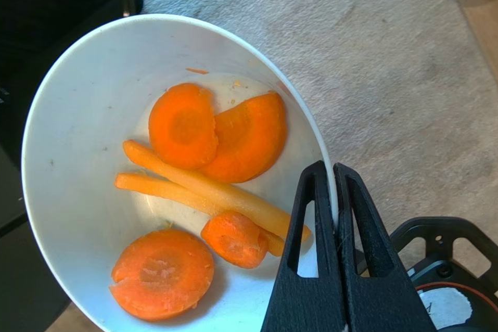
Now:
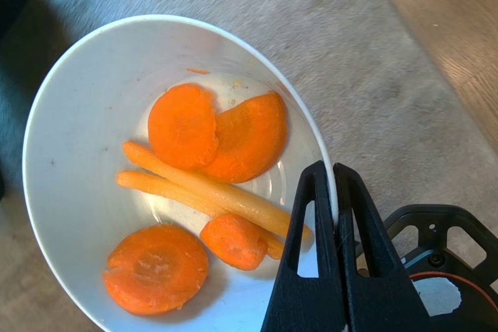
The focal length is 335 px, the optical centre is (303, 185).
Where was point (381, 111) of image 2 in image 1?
[469, 186]
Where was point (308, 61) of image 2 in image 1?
[409, 129]
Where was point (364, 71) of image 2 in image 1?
[460, 147]
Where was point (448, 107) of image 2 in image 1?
out of view
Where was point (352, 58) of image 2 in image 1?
[451, 133]
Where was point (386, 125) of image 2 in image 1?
[472, 200]
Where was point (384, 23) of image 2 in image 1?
[488, 105]
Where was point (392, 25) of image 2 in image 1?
[496, 108]
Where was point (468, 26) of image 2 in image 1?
out of view
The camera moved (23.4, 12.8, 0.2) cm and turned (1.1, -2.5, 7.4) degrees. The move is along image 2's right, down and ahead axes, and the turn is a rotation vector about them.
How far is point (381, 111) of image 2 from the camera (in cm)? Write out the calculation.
In image 1: (469, 186)
Lens distortion: small
Corrected for the turn = (469, 186) rotated by (-1.1, 2.5, -7.4) degrees = (487, 170)
Parallax in x = 487 − 381 = 106 px
Pixels from centre = 487 − 303 = 184 px
Depth = (focal length × move right − pixels from centre × move ahead) ÷ parallax = (335 × 23.4 − 184 × 0.2) ÷ 106 = (7839 − 36.8) ÷ 106 = 7802.2 ÷ 106 = 73.6 cm
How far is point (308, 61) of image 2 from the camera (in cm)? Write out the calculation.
In image 1: (409, 129)
Lens distortion: small
Corrected for the turn = (409, 129) rotated by (-1.1, 2.5, -7.4) degrees = (417, 121)
Parallax in x = 417 − 308 = 109 px
Pixels from centre = 417 − 303 = 114 px
Depth = (focal length × move right − pixels from centre × move ahead) ÷ parallax = (335 × 23.4 − 114 × 0.2) ÷ 109 = (7839 − 22.8) ÷ 109 = 7816.2 ÷ 109 = 71.7 cm
